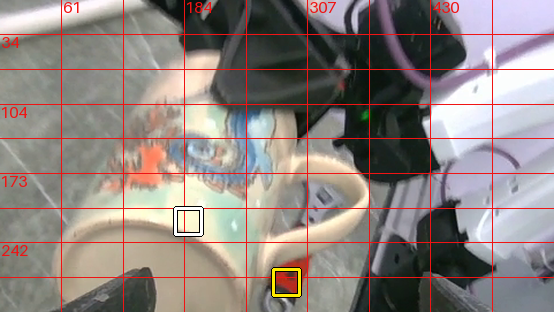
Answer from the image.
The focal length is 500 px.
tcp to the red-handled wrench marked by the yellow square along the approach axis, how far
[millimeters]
~203 millimeters
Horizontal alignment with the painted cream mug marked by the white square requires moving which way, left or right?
left
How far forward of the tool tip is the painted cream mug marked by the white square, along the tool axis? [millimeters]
~28 millimeters
